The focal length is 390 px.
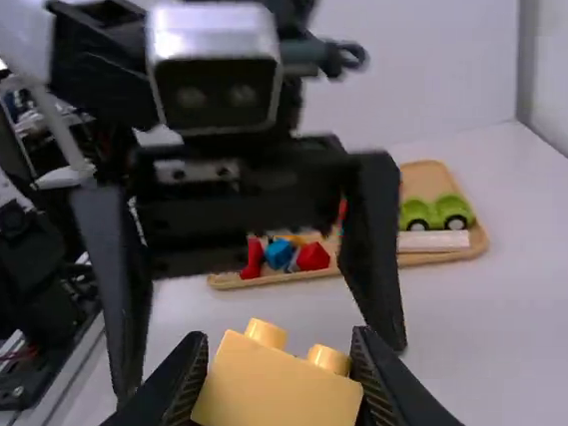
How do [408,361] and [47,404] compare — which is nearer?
[408,361]

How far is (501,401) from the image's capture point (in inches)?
12.76

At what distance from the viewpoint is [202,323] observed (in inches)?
19.40

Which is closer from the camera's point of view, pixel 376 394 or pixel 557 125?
pixel 376 394

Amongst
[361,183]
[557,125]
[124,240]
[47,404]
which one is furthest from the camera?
[557,125]

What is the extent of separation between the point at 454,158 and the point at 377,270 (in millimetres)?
617

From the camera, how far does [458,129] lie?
785 millimetres

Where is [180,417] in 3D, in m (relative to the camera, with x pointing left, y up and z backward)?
(0.018, -0.035, -0.066)

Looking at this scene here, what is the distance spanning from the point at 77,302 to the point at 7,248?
0.148m

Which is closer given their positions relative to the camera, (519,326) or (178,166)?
(178,166)

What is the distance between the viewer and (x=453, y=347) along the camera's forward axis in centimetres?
37.8

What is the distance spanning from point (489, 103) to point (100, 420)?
80.9cm

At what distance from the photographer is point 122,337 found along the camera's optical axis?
5.17 inches

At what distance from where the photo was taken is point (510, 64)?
2.347 ft

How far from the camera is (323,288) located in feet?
1.619

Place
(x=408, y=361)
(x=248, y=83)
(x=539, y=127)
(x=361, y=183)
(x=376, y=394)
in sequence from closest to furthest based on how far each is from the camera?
(x=376, y=394) < (x=248, y=83) < (x=361, y=183) < (x=408, y=361) < (x=539, y=127)

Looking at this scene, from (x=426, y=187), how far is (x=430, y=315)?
27.1cm

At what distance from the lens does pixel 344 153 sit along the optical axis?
0.181 meters

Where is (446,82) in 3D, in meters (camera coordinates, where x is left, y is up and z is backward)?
(-0.310, 0.249, -0.740)

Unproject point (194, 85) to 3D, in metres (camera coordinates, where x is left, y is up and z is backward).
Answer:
(0.025, 0.036, -0.109)

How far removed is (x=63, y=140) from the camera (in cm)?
105.9

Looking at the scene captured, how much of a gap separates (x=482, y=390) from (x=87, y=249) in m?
0.340

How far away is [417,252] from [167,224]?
0.390 m
